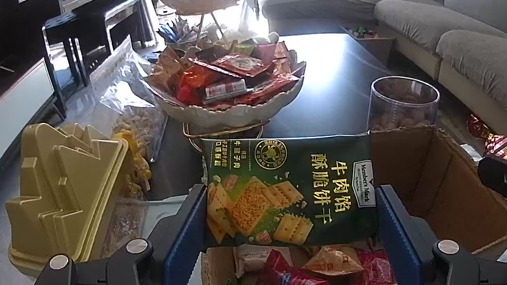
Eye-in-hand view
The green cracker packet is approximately 4.4 centimeters in width.
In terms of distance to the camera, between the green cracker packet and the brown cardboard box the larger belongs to the brown cardboard box.
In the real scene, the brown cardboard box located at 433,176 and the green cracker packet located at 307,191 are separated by 23.0 centimeters, point to point.
